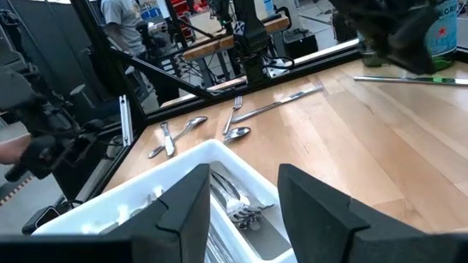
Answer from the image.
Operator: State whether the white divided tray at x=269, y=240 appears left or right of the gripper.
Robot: Right
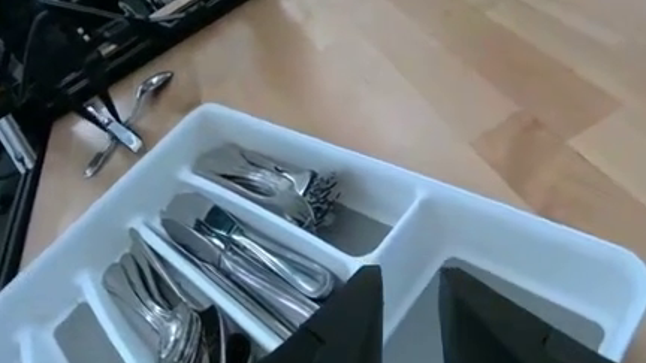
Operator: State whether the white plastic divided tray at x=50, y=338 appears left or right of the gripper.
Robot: Left
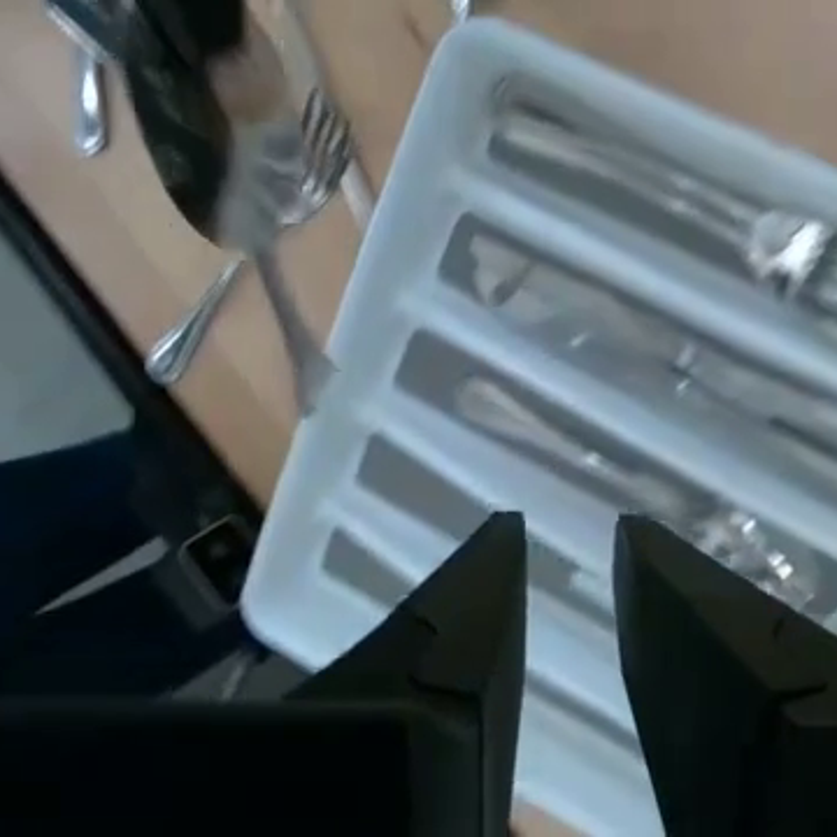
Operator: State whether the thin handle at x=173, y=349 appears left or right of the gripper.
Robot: Left
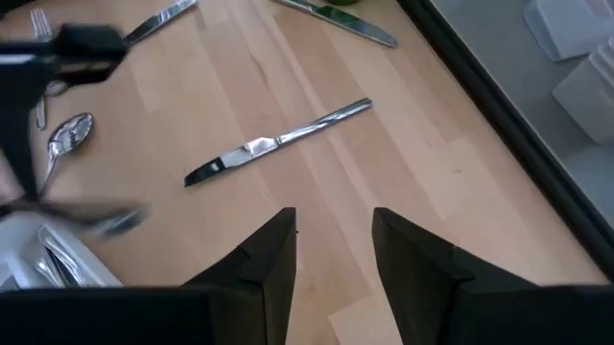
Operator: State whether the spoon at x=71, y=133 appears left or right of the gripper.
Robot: Left
